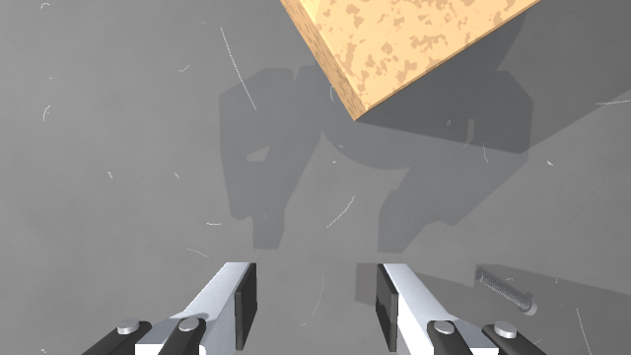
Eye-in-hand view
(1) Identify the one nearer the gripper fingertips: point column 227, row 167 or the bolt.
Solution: point column 227, row 167
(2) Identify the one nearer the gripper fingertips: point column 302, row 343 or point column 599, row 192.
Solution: point column 302, row 343
